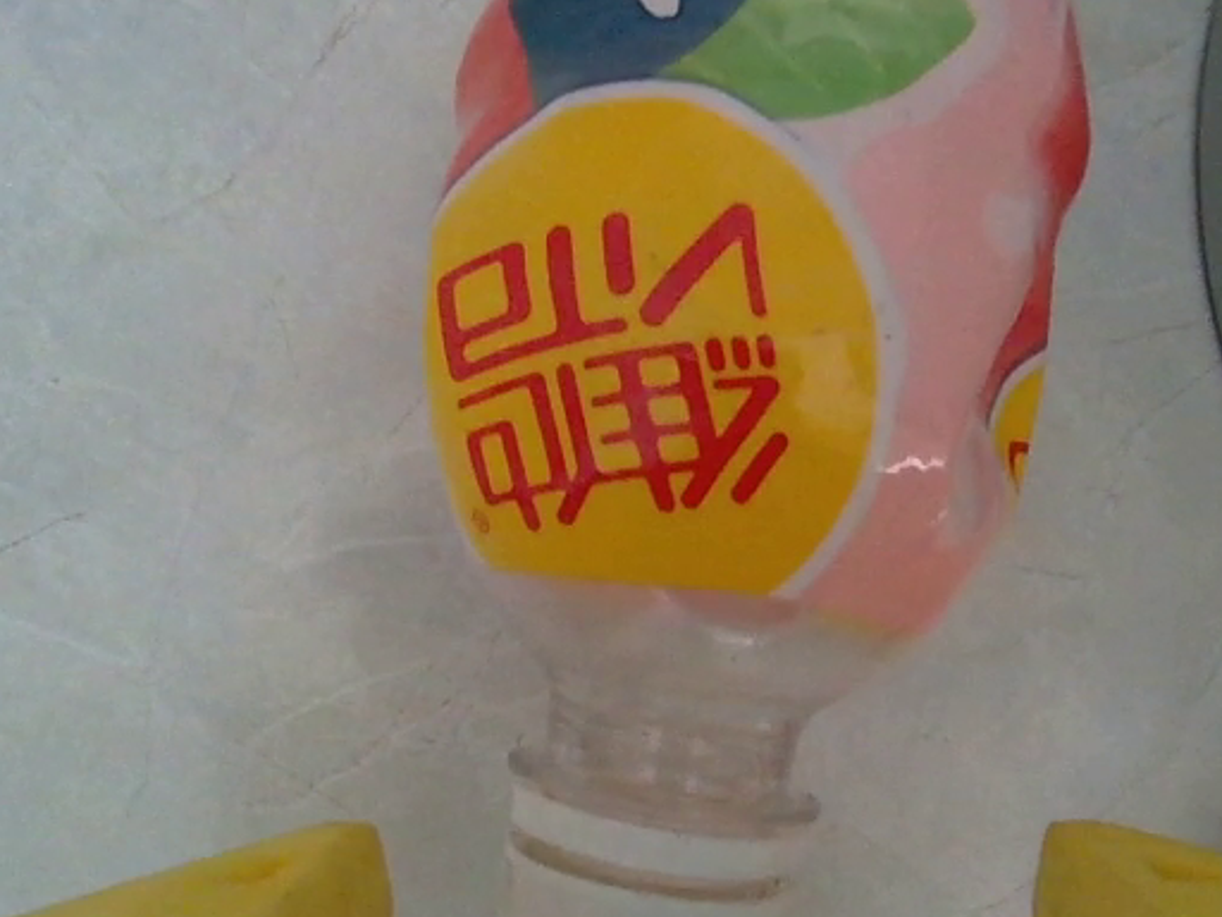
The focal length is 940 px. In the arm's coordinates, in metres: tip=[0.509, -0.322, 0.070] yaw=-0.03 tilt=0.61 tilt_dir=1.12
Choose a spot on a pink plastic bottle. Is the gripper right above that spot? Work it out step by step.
Pink plastic bottle: at (743, 299)
Where the gripper would land: (712, 871)
Offset right in the picture: about -0.005 m (measured parallel to the ground, though from here the point appears right of the landing spot)
Offset up in the picture: about 0.050 m
Picture right, in the arm's axes = (cos(yaw), sin(yaw)) = (cos(-0.03), sin(-0.03)) = (1.000, -0.030)
Picture up, in the arm's axes = (-sin(yaw), cos(yaw)) = (0.030, 1.000)
Move = offset right * picture right + offset up * picture up = -0.005 * (1.000, -0.030) + 0.050 * (0.030, 1.000) = (-0.004, 0.050) m
Goal = tip + move = (0.509, -0.322) + (-0.004, 0.050) = (0.505, -0.272) m
Length of the move = sqrt((-0.004)^2 + 0.050^2) = 0.050 m
Lined up (within 0.02 m)? 0.050 >= 0.02, so no
